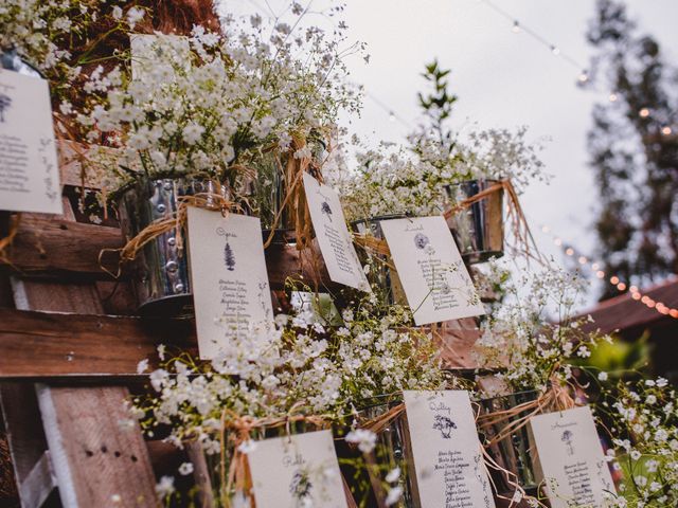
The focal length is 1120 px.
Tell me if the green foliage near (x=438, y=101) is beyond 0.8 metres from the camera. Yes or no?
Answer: Yes
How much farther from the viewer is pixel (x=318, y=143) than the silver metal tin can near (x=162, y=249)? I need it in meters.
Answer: 0.2
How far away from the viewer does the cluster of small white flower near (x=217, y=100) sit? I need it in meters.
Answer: 1.1
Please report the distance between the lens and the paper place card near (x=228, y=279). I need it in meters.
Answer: 1.1
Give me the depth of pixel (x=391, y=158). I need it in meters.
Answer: 1.4
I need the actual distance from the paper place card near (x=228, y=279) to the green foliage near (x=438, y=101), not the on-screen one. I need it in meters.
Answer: 0.6
